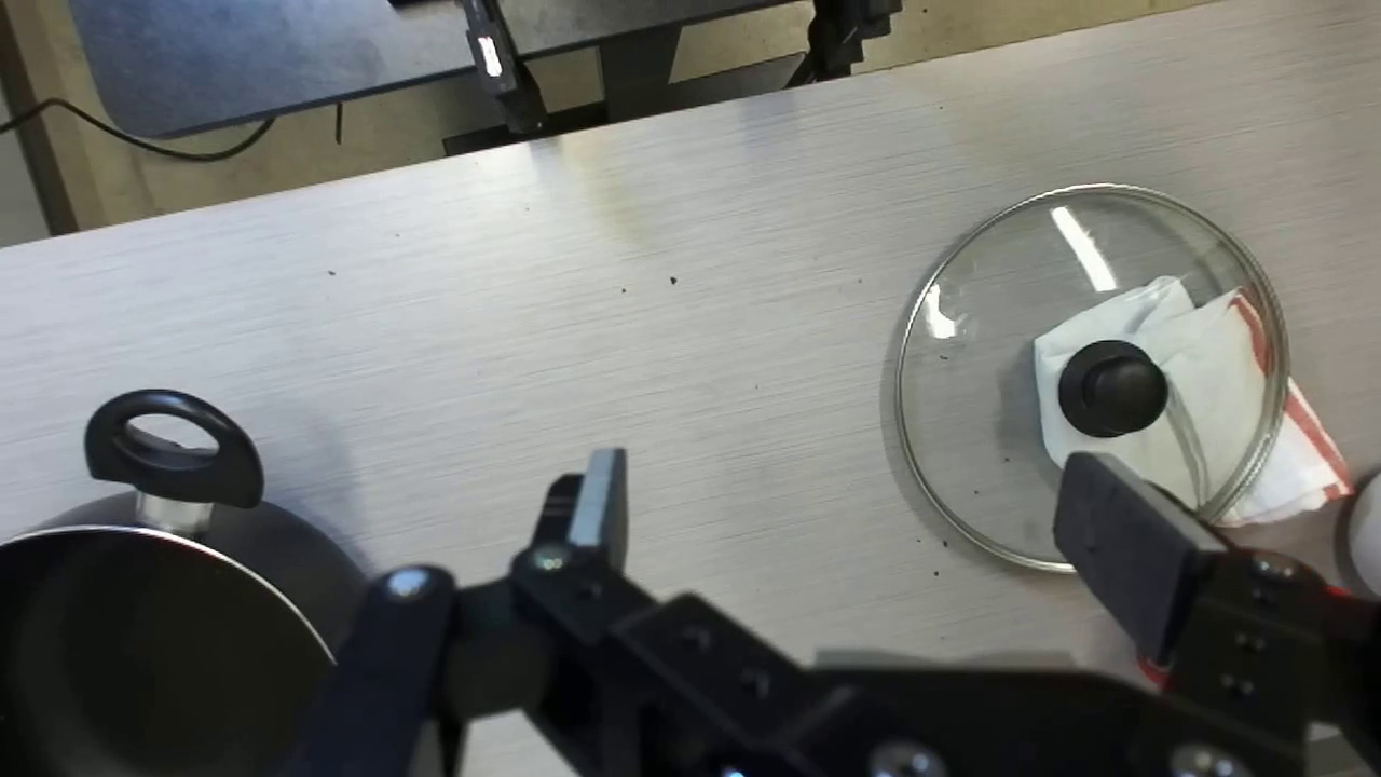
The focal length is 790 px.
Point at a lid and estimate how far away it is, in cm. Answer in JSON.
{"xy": [1112, 389], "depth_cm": 48.4}
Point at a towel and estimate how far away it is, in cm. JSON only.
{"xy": [1290, 475], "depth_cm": 53.0}
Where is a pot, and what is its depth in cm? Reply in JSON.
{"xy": [152, 649], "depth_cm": 48.5}
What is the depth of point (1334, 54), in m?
0.501
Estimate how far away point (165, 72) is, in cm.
43.6
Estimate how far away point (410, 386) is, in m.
0.497
